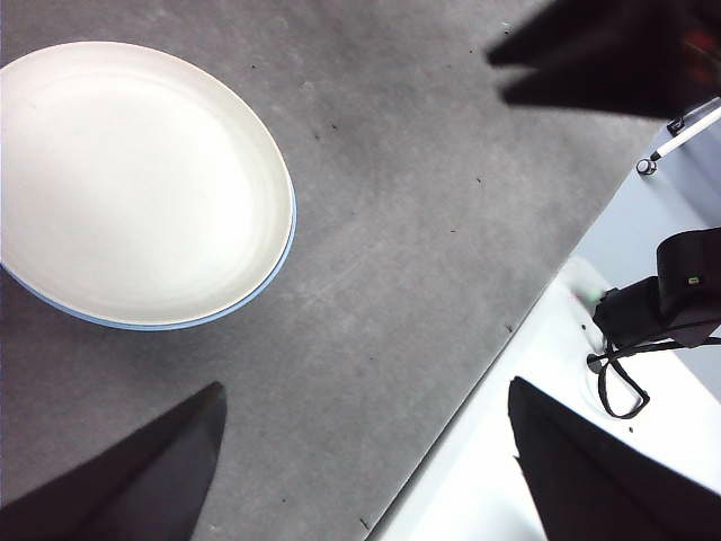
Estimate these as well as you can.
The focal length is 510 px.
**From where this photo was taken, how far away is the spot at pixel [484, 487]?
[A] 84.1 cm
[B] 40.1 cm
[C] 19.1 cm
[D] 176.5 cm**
B

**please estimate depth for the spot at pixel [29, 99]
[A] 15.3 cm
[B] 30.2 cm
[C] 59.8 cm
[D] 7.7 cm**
B

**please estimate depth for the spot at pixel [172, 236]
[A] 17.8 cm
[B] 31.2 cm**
B

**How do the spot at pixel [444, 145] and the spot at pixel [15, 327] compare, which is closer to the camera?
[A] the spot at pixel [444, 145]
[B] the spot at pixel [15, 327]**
B

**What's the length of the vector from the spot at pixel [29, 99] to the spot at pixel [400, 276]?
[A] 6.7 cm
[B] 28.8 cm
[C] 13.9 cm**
B

